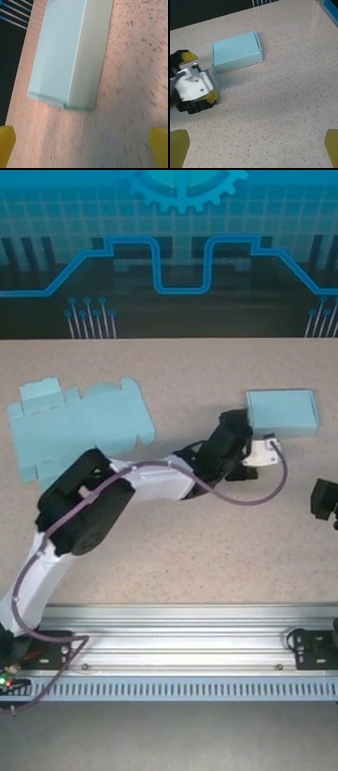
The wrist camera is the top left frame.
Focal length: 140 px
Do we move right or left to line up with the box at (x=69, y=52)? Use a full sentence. Compared with the jaws, the box at (x=69, y=52) is off to the left.
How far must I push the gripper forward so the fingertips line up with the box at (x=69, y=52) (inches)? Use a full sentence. Measured along the approach axis, the fingertips are short of the box at (x=69, y=52) by 3.0 in.
